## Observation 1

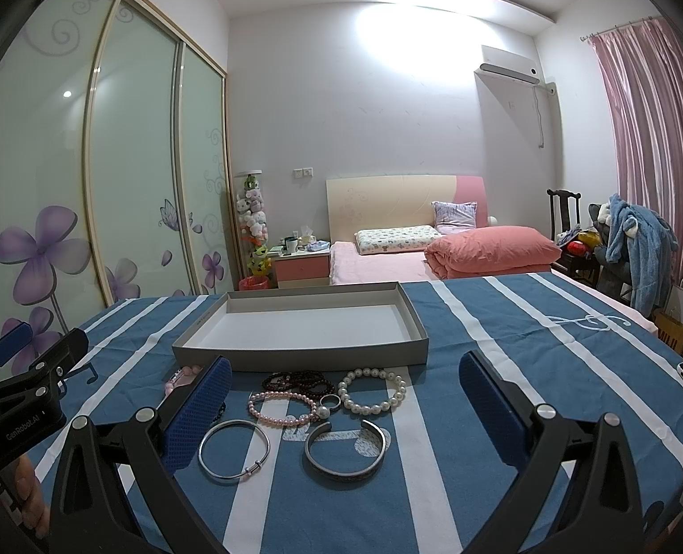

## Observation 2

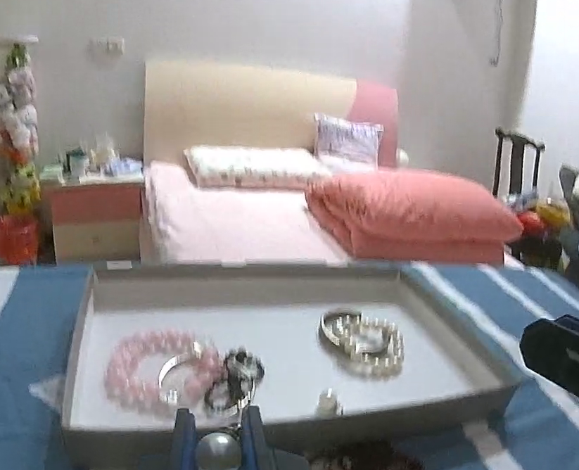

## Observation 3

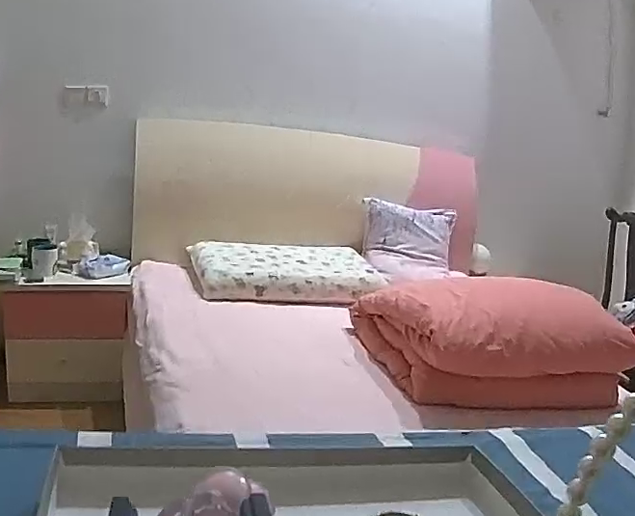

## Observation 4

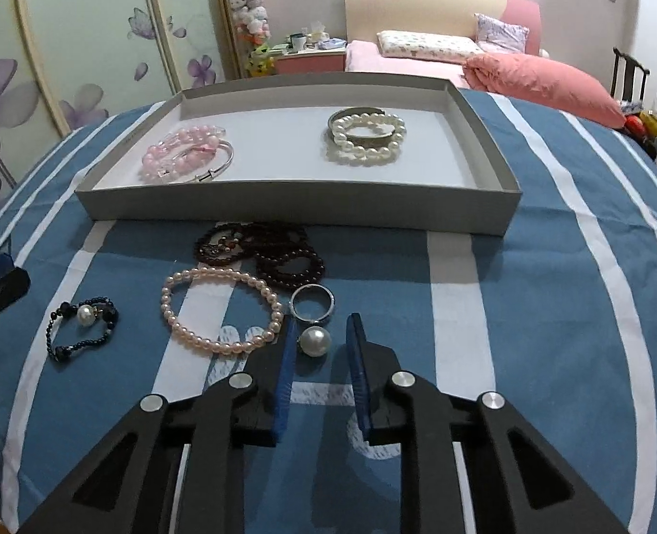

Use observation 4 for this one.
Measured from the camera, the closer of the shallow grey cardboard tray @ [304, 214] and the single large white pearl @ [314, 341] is the single large white pearl.
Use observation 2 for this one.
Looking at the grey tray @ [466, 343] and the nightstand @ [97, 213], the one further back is the nightstand.
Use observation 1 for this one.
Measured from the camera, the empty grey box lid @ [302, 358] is 0.3 meters away.
